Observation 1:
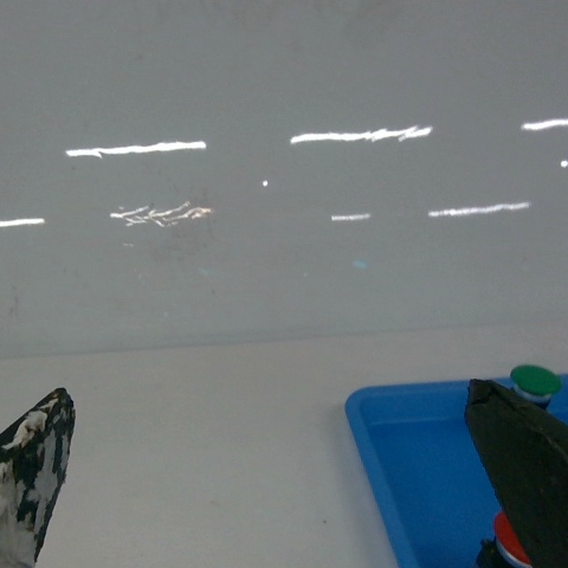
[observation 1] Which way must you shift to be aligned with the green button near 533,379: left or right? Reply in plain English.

Right!

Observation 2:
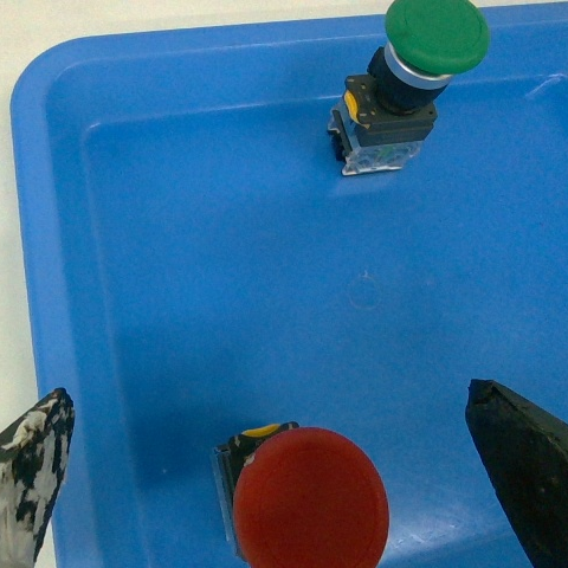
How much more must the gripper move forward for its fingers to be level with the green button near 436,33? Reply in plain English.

Still 11.9 cm.

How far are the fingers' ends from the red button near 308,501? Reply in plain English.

The fingertips are 2.9 cm from the red button near 308,501.

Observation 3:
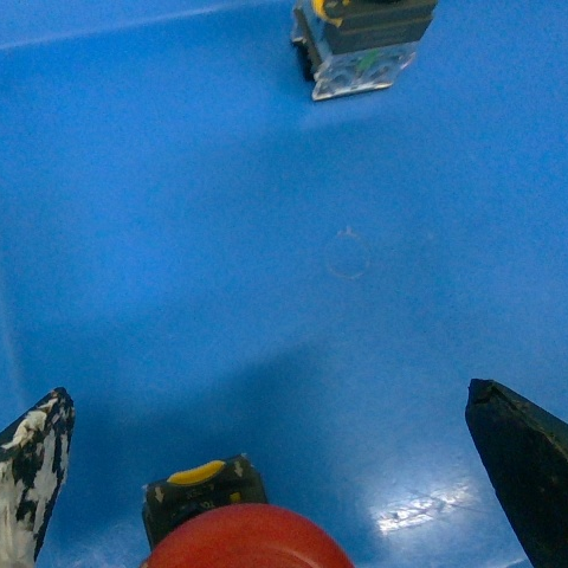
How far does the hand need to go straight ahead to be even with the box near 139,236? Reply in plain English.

Roughly 7.0 cm ahead of the tips.

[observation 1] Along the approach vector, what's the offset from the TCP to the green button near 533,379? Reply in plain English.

I'd say 23.4 cm.

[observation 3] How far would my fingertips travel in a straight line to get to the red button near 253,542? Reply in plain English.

The red button near 253,542 is 3.2 cm away.

